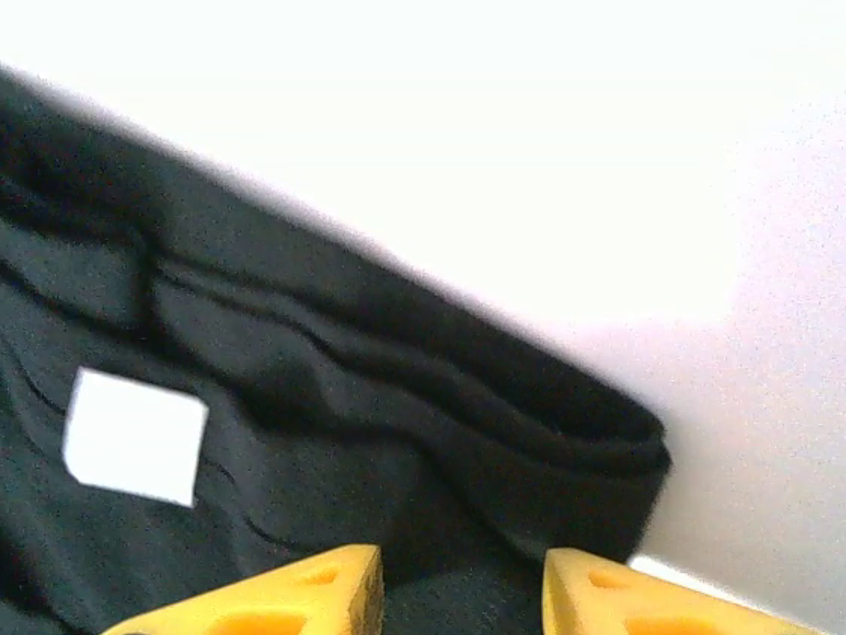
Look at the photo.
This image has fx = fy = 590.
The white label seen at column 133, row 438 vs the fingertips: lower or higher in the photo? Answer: The white label seen at column 133, row 438 is higher in the photo.
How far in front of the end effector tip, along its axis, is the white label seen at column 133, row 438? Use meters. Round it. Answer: Around 0.04 meters to go.
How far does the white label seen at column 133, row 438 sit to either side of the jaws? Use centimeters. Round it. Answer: Just about 7 centimeters to the left.
